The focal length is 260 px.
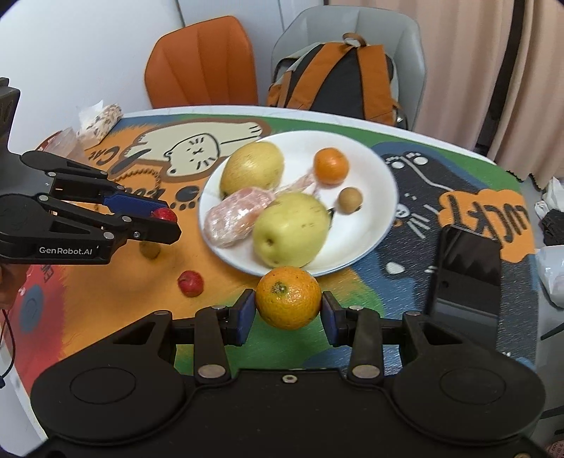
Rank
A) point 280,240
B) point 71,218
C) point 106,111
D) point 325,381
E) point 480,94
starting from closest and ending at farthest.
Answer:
point 325,381
point 71,218
point 280,240
point 106,111
point 480,94

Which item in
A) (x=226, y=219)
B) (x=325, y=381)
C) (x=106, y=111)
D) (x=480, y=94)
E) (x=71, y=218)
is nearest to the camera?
(x=325, y=381)

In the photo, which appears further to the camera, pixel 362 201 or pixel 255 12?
pixel 255 12

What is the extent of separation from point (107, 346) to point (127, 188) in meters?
0.406

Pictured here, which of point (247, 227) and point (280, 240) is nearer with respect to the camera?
point (280, 240)

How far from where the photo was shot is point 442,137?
52.45 inches

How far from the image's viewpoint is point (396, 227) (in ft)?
0.883

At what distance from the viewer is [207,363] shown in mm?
60

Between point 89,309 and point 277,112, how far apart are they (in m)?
0.439

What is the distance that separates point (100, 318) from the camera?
24.3 cm

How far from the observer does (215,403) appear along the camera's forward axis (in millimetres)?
46

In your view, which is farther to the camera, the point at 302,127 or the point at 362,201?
the point at 302,127

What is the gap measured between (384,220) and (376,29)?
2.169 ft

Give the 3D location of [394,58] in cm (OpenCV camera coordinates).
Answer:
(27.7, -46.1, 54.2)

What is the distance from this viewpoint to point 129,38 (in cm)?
68.7

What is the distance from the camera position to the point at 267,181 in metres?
0.274

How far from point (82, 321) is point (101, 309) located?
39 mm

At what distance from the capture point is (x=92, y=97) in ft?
2.188

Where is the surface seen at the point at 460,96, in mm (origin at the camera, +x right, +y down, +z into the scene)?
(933, -745, 1062)

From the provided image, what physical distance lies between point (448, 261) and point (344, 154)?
17.1 centimetres

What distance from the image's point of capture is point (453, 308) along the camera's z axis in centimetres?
19.6

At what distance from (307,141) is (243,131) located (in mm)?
153

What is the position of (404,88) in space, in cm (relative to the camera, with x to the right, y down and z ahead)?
(29.2, -36.6, 54.6)
